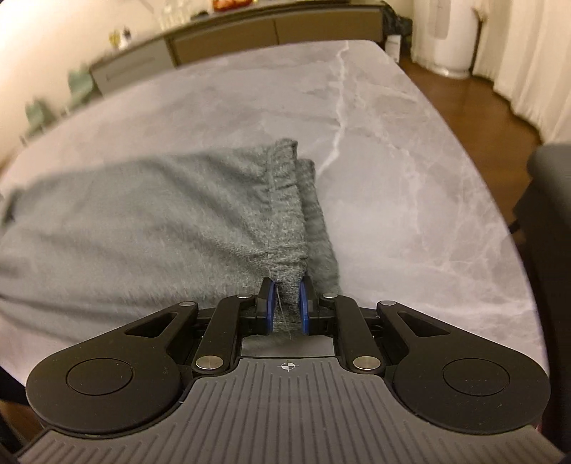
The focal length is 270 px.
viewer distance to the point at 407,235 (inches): 9.6
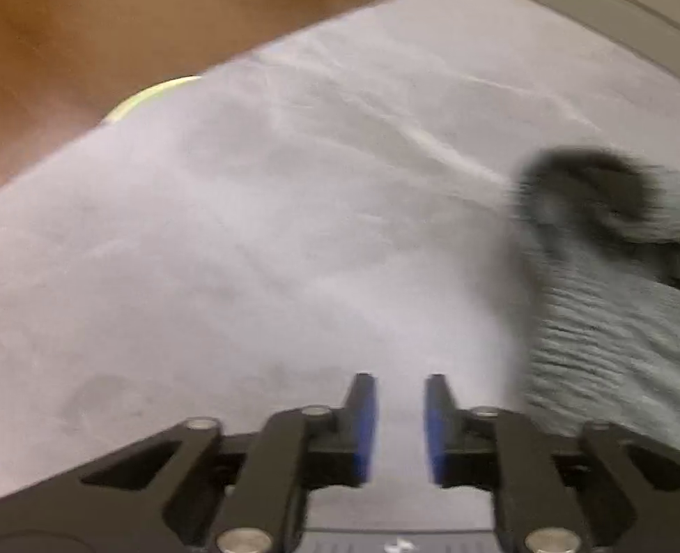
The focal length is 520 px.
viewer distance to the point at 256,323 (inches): 8.9
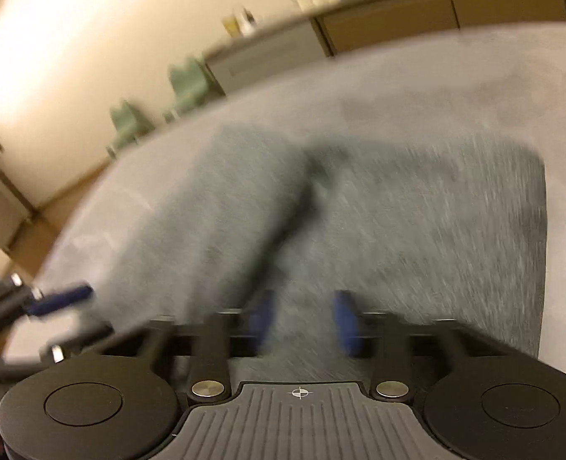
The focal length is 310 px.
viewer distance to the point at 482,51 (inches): 11.8
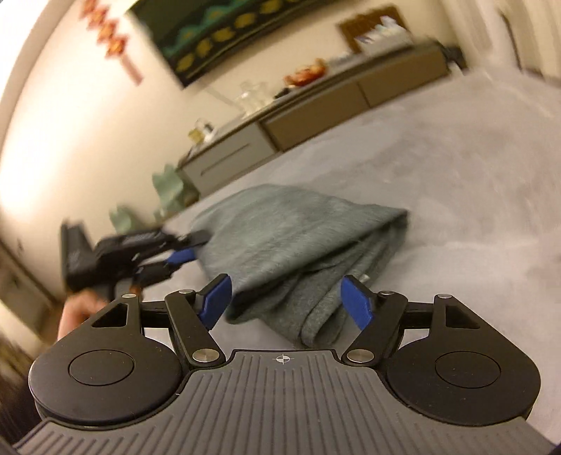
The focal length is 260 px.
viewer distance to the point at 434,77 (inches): 45.8
